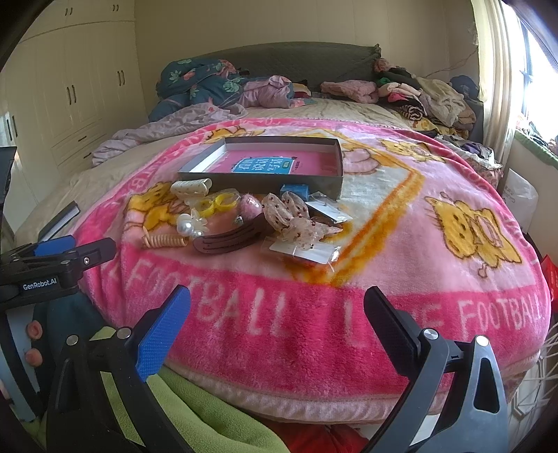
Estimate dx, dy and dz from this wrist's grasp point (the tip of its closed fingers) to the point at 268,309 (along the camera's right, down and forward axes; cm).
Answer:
(-1.0, 4.6, 8.0)

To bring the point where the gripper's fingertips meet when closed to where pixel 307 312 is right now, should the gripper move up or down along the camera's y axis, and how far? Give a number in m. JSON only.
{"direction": "down", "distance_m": 0.047}

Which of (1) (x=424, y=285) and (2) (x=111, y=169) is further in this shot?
(2) (x=111, y=169)

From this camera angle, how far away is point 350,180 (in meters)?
0.39

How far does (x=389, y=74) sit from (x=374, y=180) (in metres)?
1.71

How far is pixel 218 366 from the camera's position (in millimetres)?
179

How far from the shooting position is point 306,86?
1704mm

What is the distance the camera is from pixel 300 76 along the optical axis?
1.68 metres

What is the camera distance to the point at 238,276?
0.783ft

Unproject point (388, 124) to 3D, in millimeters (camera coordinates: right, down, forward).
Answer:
(535, -500, 840)

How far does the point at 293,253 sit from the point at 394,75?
1.95 metres

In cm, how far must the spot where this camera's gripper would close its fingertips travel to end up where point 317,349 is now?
9.7

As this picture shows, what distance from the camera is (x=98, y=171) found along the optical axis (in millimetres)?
688

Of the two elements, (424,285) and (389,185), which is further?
(389,185)

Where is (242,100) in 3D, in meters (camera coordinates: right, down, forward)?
(-0.231, -0.872, 1.260)

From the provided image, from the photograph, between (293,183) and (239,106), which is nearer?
(293,183)

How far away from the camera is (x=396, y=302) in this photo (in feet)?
0.64

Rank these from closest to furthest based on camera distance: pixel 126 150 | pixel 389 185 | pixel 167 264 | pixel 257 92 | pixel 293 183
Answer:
pixel 167 264 < pixel 293 183 < pixel 389 185 < pixel 126 150 < pixel 257 92

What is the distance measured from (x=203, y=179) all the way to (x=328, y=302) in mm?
281

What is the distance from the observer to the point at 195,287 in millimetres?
231

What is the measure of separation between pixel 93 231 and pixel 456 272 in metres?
0.62

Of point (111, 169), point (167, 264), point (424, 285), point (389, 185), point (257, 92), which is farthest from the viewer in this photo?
point (257, 92)

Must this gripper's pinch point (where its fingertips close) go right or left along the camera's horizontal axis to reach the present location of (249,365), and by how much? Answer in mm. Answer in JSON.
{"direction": "left", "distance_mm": 27}

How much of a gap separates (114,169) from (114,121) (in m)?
2.05

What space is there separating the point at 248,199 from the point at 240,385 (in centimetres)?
23.0

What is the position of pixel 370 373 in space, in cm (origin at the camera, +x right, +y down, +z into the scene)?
(8.8, 13.6, 15.3)

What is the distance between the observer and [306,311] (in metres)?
0.20
